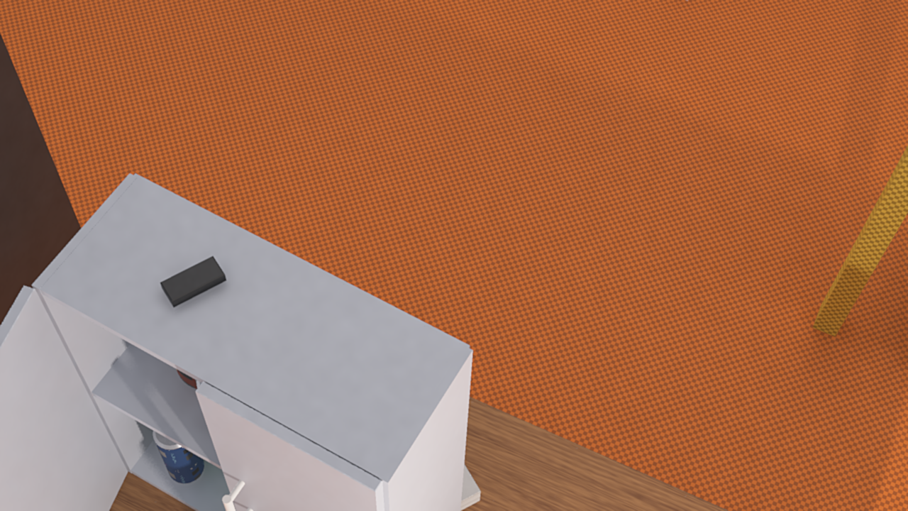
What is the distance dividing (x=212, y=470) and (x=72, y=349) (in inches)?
15.56

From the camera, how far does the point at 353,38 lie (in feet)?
11.27

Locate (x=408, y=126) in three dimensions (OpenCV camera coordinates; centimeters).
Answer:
(-11.7, -33.4, 328.0)

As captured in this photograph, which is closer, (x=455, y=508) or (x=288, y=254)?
(x=288, y=254)

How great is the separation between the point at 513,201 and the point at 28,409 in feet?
5.98

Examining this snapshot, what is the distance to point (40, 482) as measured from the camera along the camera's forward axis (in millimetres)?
1584

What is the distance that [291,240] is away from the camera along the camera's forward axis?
308.8 centimetres

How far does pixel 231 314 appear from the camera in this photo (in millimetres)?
1411

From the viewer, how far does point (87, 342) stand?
157.8 cm

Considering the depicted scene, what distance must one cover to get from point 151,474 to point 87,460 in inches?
6.61

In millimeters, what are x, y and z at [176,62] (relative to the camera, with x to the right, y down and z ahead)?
(-738, -513, 3376)

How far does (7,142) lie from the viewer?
1.85 meters

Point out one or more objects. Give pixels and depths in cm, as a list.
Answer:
- block (193,281): 141.4 cm

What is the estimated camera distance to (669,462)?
2803 millimetres

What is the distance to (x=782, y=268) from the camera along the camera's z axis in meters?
3.08

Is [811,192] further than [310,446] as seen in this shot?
Yes

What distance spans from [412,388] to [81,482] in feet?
1.96
